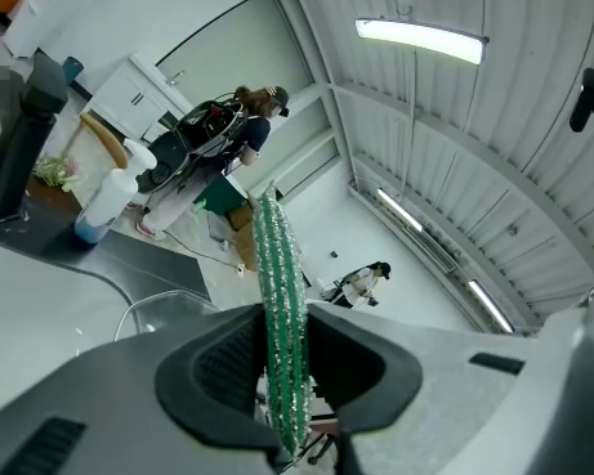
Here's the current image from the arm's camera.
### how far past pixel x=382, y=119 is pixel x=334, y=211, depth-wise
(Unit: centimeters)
259

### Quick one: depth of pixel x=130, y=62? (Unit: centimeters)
90

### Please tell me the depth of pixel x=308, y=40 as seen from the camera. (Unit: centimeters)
194

